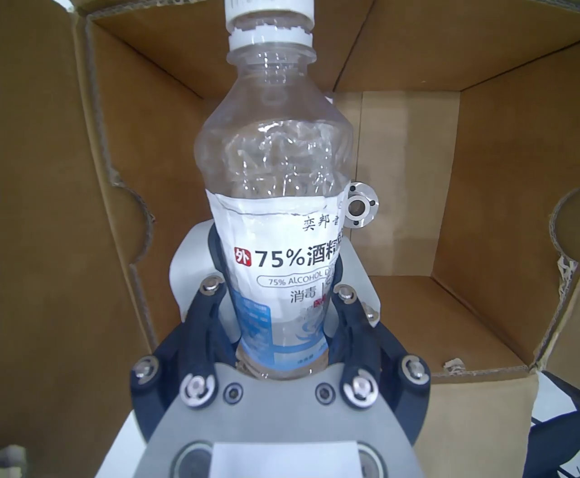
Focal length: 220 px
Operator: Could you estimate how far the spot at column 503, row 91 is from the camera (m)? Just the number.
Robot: 0.168
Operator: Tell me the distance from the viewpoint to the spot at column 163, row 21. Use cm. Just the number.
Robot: 10.9
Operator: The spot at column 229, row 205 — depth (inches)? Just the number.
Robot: 3.0
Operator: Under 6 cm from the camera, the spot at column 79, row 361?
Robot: no
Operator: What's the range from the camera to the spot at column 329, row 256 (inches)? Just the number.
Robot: 3.6
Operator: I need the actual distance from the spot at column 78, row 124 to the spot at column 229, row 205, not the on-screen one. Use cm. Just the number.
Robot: 10.6
